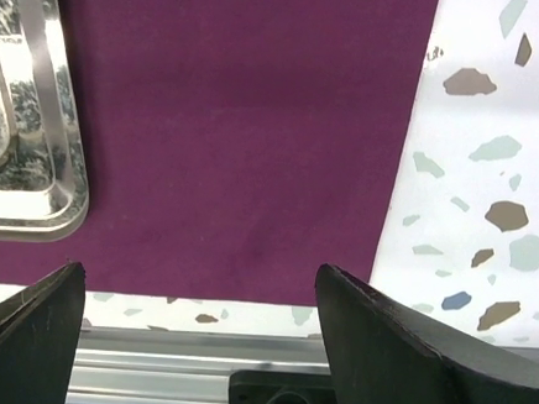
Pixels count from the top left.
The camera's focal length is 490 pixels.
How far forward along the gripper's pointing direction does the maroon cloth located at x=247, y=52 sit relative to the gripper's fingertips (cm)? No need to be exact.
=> Roughly 10 centimeters.
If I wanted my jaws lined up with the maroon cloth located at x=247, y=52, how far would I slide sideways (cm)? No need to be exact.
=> About 2 centimeters to the right.
